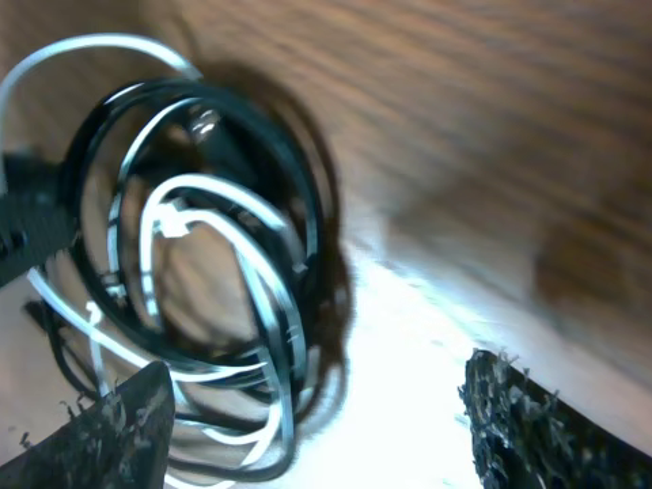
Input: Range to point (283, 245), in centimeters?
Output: 13.9 cm
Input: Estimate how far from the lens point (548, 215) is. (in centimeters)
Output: 10.8 cm
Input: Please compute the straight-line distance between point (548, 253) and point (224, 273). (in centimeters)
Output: 10.9 cm
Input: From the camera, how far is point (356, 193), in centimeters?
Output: 13.2 cm
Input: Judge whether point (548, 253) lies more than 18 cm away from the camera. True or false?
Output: False
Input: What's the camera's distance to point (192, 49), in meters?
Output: 0.153 m
